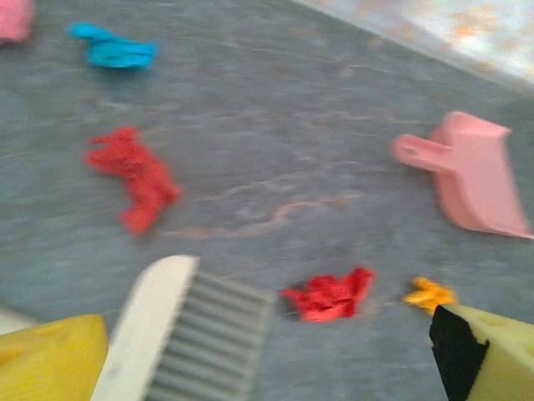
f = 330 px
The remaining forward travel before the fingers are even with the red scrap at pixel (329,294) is 12.3 cm.
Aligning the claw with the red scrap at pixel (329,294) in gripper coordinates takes 4.7 cm to the right and 9.8 cm down.
